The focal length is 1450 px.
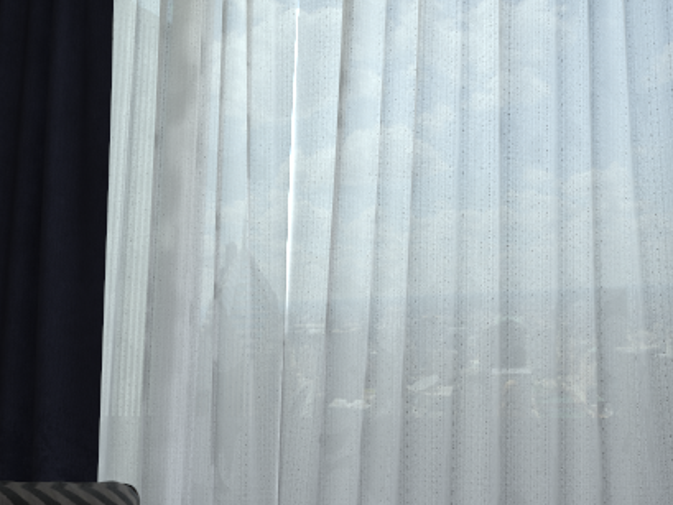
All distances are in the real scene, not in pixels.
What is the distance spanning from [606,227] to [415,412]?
66 centimetres

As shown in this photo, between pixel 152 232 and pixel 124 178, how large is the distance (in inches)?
10.8

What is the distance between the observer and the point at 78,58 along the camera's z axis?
14.5 feet

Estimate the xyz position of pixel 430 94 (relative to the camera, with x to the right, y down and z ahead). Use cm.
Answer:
(24, -41, 375)

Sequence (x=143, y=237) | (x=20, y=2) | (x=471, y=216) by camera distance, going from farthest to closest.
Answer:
(x=20, y=2)
(x=143, y=237)
(x=471, y=216)

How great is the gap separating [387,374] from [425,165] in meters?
0.54

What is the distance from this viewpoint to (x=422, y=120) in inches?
147

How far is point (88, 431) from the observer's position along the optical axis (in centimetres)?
415

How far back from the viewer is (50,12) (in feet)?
14.9

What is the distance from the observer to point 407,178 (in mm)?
3833

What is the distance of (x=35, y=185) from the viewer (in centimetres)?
443

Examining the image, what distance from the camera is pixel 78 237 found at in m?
4.30

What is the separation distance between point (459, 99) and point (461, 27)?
193mm

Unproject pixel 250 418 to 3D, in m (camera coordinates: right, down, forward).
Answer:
(-0.23, 0.45, 3.95)

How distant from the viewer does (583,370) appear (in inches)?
136

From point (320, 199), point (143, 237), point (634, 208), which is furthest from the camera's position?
point (143, 237)

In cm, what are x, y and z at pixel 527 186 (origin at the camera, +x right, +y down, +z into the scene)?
(47, -16, 360)

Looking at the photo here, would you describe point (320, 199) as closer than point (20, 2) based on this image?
Yes

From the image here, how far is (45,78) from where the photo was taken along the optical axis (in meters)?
4.50

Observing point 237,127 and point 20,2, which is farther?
point 20,2

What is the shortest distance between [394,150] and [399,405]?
2.19 feet

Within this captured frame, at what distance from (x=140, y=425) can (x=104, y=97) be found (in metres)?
0.98

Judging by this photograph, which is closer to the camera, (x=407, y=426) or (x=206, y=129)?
(x=407, y=426)
